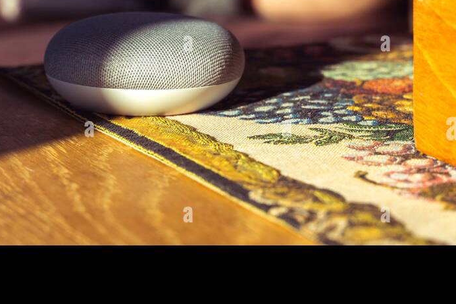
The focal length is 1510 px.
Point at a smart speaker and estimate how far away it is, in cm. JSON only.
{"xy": [143, 62], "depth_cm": 81.4}
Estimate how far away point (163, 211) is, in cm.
71.9
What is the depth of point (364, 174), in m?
0.75
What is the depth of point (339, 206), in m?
0.72
